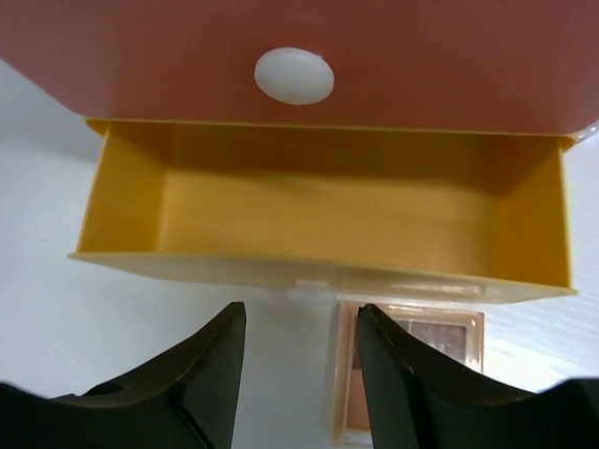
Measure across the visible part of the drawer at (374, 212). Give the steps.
Actual size: about 18.1 cm
Endpoints: (89, 201), (565, 221)
Size in pixels = sqrt((565 - 89)^2 + (221 - 201)^2) = 476 px
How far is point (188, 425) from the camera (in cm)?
7.7
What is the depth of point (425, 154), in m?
0.217
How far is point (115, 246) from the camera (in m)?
0.180
